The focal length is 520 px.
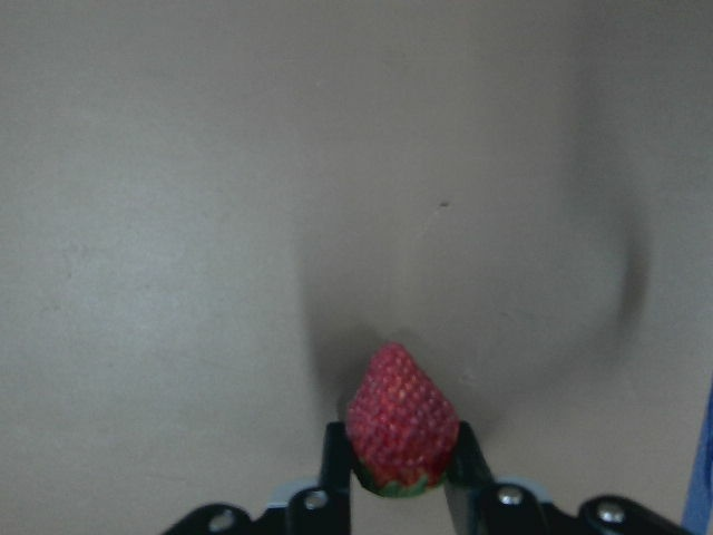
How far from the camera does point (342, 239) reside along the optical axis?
0.474ft

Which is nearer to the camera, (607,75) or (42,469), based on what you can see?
(607,75)

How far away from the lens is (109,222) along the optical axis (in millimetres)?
140

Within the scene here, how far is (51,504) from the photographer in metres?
0.163

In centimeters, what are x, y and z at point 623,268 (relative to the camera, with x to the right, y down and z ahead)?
(7.7, 0.0, 15.1)

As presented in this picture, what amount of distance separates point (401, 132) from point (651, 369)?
0.350 feet

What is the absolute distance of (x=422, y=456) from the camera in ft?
0.428

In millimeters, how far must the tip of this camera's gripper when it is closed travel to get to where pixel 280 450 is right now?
37

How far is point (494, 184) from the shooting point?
143mm

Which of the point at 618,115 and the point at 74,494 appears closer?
the point at 618,115

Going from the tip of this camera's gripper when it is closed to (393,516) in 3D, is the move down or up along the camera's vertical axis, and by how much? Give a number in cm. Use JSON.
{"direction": "down", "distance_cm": 2.4}

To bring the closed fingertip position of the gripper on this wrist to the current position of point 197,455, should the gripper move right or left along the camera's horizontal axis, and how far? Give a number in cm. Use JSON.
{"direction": "left", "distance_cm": 6.2}

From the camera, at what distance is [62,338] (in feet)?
0.487

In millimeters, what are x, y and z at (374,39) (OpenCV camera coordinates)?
(4, -58, 131)

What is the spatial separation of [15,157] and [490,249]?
0.130 meters

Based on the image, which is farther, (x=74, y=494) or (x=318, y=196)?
(x=74, y=494)

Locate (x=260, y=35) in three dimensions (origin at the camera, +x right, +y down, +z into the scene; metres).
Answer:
(-0.025, -0.059, 0.130)

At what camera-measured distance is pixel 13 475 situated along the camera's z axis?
15.9 centimetres

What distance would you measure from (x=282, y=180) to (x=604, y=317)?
0.103m

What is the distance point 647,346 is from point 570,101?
7.8cm

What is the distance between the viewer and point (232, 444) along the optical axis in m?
0.160

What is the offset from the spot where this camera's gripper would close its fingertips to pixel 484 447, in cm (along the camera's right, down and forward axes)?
(2.8, -0.1, 0.4)

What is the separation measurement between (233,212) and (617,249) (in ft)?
0.360

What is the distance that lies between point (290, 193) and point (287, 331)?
40 millimetres

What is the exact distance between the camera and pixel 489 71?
135mm
